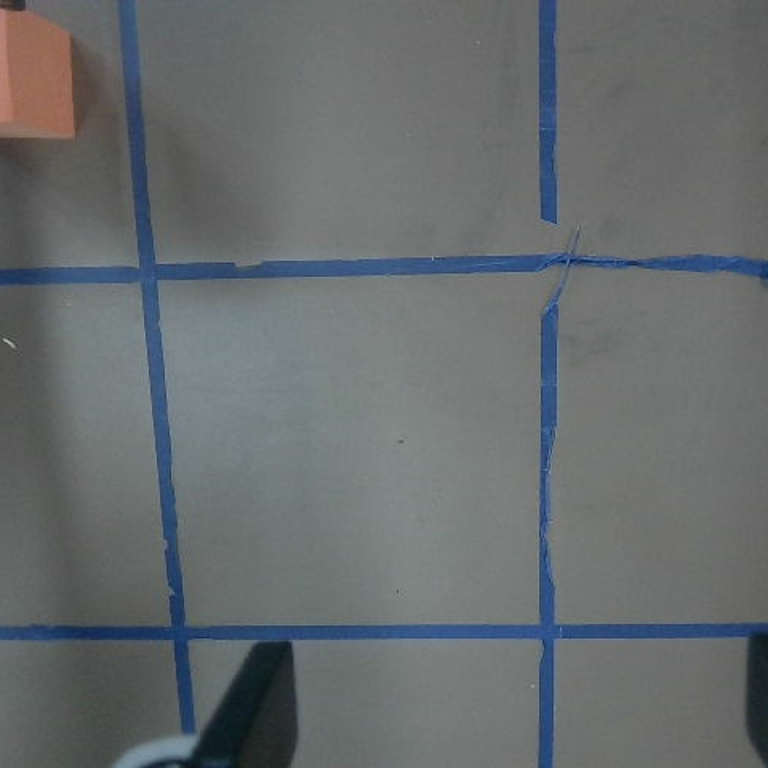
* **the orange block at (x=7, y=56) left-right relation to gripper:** left
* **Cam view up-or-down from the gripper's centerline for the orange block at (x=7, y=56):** up
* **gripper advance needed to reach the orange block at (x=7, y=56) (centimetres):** 24
